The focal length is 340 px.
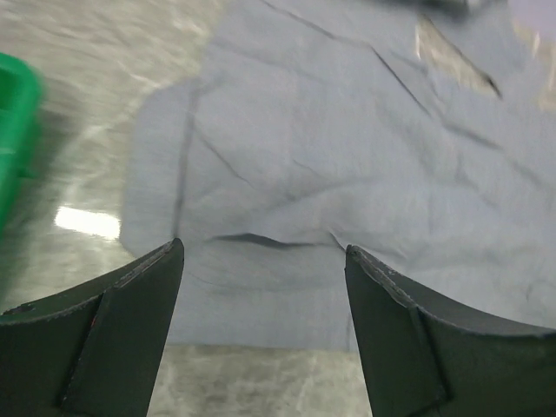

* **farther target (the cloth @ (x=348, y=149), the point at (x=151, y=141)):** the cloth @ (x=348, y=149)
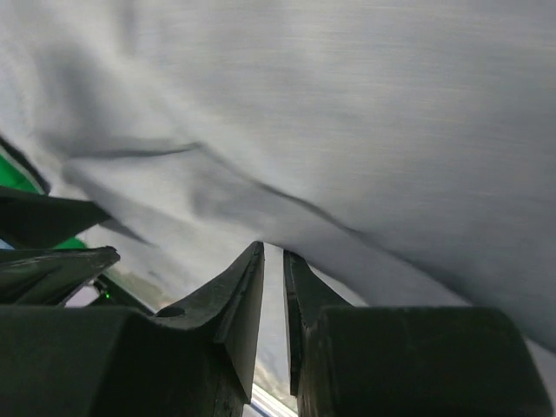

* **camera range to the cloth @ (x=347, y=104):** 0.096 m
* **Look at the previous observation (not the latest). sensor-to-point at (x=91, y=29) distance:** 0.291 m
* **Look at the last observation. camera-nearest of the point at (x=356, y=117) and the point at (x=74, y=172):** the point at (x=356, y=117)
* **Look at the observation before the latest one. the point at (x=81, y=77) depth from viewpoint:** 0.280 m
